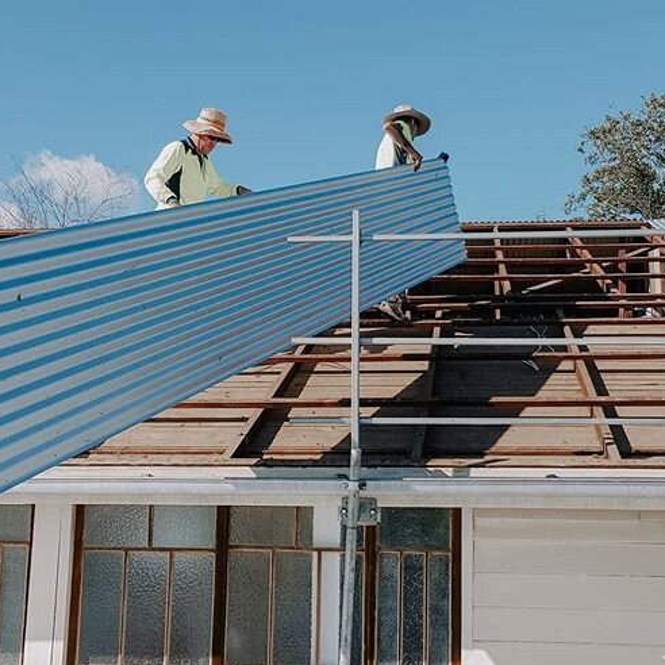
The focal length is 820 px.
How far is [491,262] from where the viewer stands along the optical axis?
8.18m

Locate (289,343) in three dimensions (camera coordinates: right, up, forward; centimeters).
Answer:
(-22, -6, 429)

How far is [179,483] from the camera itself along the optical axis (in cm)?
456

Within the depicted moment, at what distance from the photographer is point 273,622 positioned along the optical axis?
18.1ft

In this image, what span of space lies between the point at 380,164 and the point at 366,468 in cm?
325

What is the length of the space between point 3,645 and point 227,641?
1576mm

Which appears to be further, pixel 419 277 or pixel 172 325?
pixel 419 277

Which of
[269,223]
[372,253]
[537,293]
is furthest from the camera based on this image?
[537,293]

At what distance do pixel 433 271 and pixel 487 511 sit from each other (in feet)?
6.44

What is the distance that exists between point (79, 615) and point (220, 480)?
1.93 metres

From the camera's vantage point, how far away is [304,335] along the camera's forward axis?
14.7 ft

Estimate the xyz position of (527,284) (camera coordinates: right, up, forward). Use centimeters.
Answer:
(190, 47, 792)

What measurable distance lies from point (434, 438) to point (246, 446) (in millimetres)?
1151

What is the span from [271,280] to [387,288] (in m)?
1.12

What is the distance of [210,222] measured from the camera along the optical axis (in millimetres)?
4023

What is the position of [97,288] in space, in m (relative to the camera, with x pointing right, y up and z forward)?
(-0.89, 0.17, 3.15)

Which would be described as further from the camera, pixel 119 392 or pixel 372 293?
pixel 372 293

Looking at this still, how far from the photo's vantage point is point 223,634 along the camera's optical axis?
18.1 ft

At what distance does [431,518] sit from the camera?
5.48 meters

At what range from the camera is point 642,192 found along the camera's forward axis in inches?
987

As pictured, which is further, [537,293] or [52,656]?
[537,293]

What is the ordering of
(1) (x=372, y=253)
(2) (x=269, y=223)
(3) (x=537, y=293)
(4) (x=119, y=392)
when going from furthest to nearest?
1. (3) (x=537, y=293)
2. (1) (x=372, y=253)
3. (2) (x=269, y=223)
4. (4) (x=119, y=392)

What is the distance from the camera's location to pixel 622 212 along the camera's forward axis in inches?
1005
